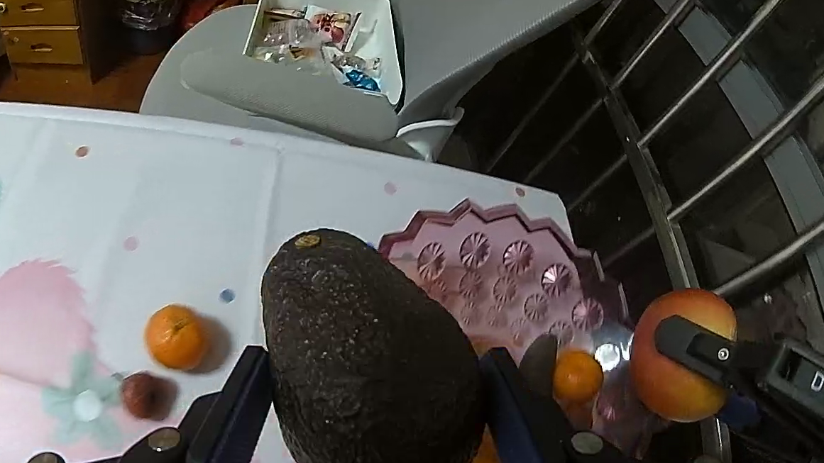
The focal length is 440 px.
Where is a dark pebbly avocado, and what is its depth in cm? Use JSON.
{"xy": [378, 384], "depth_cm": 8.6}
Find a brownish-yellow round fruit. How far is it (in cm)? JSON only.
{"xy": [678, 393], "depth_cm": 15.1}
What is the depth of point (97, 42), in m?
1.084
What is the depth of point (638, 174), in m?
0.493
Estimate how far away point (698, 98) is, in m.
0.410
